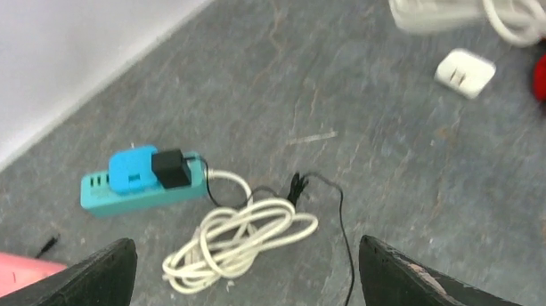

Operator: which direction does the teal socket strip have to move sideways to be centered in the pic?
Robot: Right.
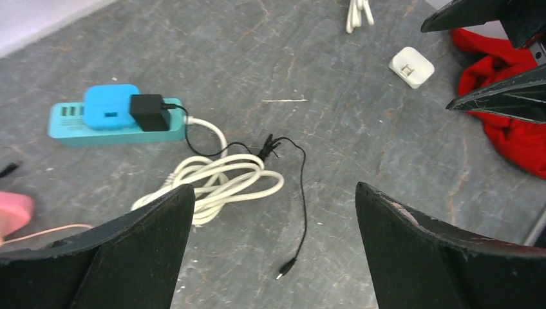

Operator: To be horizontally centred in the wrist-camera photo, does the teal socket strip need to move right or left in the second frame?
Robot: Right.
